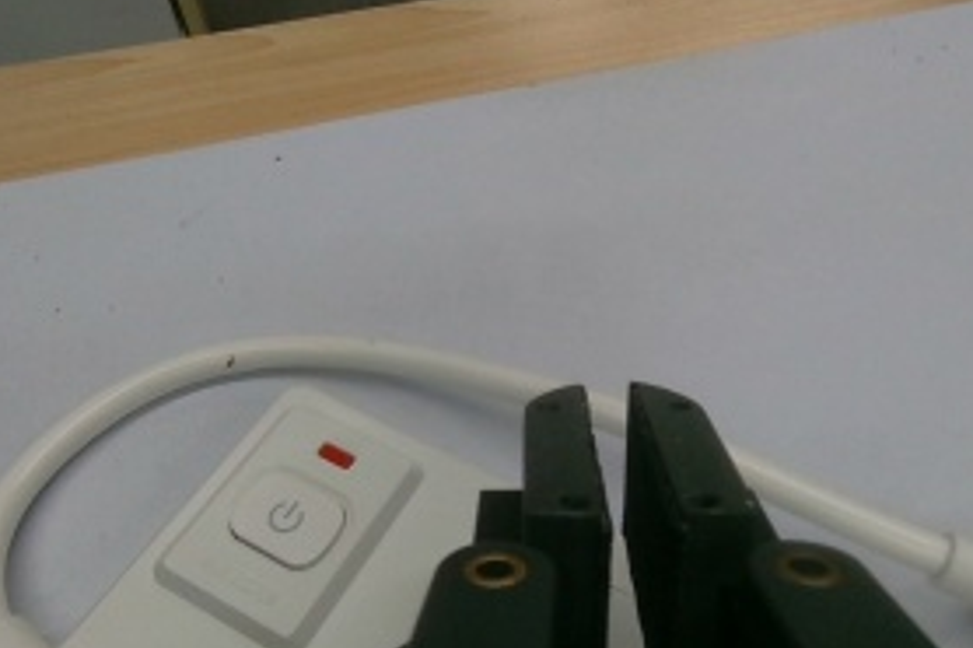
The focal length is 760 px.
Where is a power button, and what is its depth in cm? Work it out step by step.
Pixel: (288, 520)
Opposite edges: (244, 494), (330, 541)
Apparent size = sqrt((330 - 244)**2 + (541 - 494)**2) = 98 px
Real size ~ 1.7 cm
Distance from the camera = focal length * real size / apparent size = 760 * 1.7 / 98 = 13.2 cm
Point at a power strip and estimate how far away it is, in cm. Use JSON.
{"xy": [278, 579], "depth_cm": 12.1}
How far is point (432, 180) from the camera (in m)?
0.215
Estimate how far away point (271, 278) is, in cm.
19.2
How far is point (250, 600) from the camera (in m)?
0.118
